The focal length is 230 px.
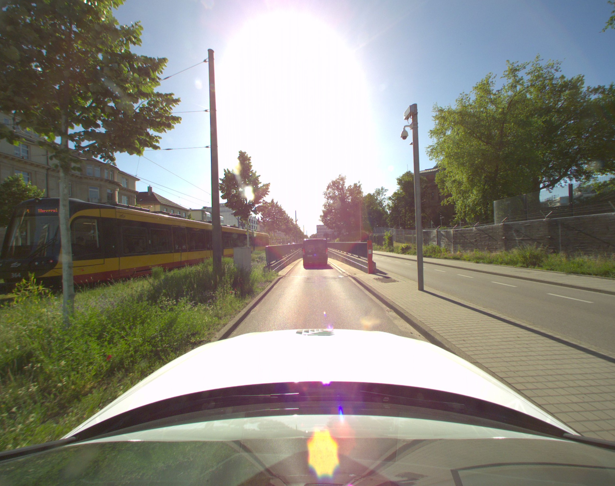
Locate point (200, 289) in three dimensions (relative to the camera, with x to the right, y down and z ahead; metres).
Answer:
(-2.99, 1.27, 6.17)

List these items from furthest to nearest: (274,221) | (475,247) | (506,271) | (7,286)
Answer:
(274,221) > (475,247) > (506,271) > (7,286)

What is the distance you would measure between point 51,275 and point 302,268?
40.0 ft

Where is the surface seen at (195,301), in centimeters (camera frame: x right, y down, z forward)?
(-275, 140, 546)

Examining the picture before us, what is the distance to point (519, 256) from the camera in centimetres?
1166

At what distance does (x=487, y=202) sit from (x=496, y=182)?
2.45 meters

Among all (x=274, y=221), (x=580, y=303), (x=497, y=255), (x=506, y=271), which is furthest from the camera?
(x=274, y=221)

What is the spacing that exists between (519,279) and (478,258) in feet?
18.4

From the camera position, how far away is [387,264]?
15599 mm

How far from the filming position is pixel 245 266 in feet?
25.5

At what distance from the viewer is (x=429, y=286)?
7.06 metres

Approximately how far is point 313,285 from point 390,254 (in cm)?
1840

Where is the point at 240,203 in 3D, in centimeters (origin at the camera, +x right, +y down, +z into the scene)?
(-415, -217, 1335)

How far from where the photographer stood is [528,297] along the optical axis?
6.03 m

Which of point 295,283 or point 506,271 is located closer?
point 295,283

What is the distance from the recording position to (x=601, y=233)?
29.8 ft

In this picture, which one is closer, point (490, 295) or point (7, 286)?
point (490, 295)

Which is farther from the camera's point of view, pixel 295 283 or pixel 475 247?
pixel 475 247

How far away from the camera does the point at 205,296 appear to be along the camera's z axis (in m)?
5.73

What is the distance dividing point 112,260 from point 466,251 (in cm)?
2086

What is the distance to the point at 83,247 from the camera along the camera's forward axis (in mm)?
8145

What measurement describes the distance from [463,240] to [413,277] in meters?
10.6

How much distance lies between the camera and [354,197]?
6638cm
